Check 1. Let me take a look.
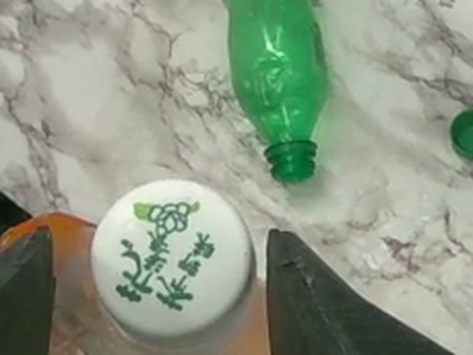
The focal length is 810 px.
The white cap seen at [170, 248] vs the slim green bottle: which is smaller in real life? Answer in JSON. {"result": "white cap"}
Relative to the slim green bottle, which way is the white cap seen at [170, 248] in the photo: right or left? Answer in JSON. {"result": "left"}
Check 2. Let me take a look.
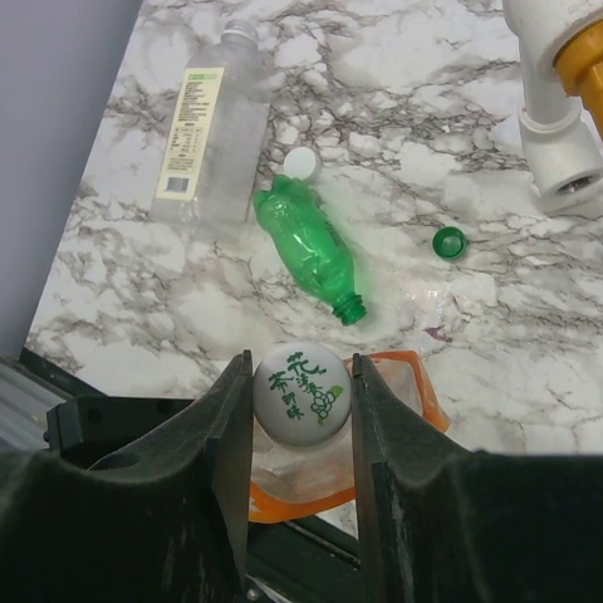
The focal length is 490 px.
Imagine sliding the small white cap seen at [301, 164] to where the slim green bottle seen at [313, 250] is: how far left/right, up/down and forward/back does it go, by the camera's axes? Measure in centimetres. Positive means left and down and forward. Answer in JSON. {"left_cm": -1.4, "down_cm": 9.9, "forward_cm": -6.6}
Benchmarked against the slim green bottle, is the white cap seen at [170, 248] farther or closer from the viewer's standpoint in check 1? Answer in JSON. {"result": "closer"}
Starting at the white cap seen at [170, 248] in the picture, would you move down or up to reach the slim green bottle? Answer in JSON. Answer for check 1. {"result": "up"}
